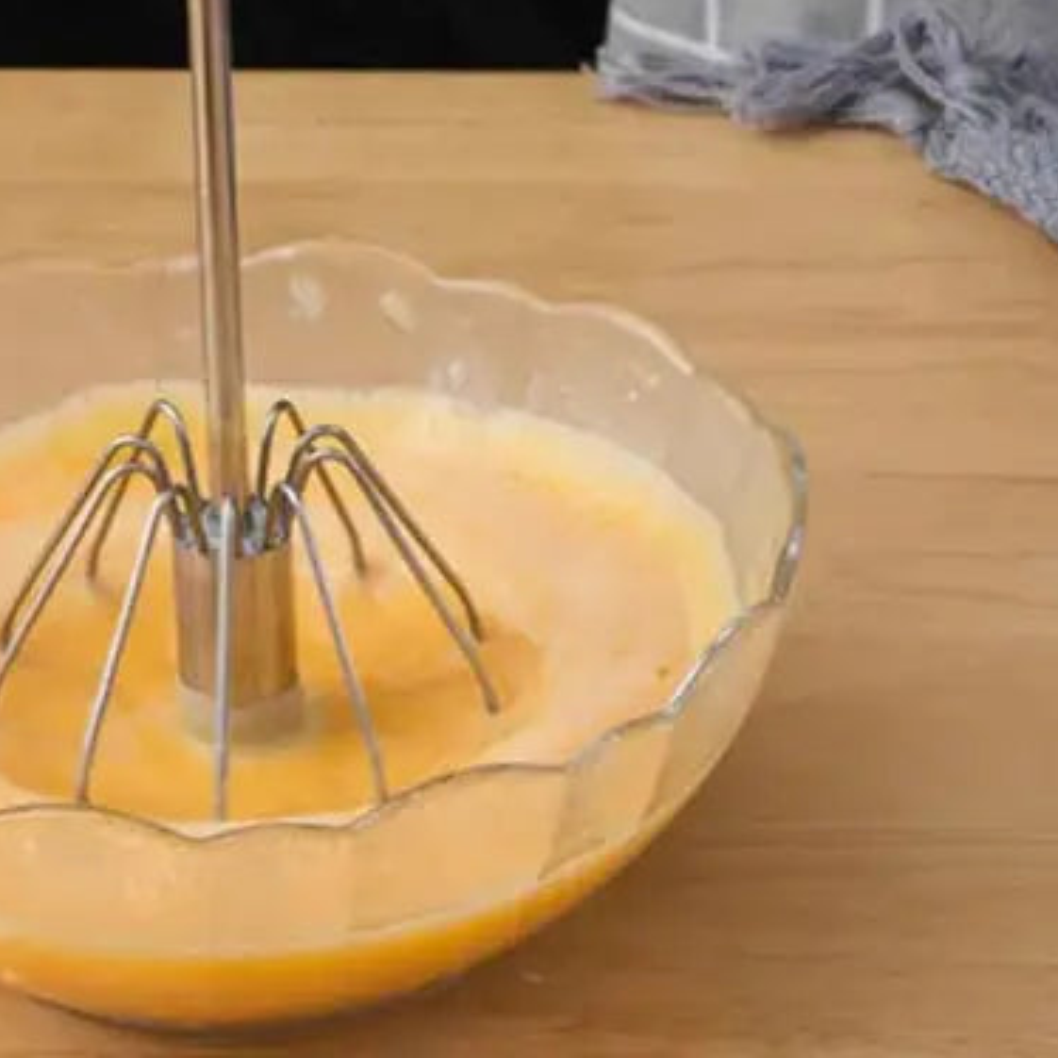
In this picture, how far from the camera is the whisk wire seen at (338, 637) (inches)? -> Approx. 36.4 inches
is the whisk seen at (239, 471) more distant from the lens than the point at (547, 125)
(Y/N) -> N
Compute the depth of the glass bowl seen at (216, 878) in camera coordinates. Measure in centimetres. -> Approx. 87.3 centimetres
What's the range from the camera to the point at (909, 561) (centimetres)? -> Approx. 102.5 centimetres
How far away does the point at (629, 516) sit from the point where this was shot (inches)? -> Approx. 38.7 inches
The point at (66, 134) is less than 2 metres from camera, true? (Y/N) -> Y
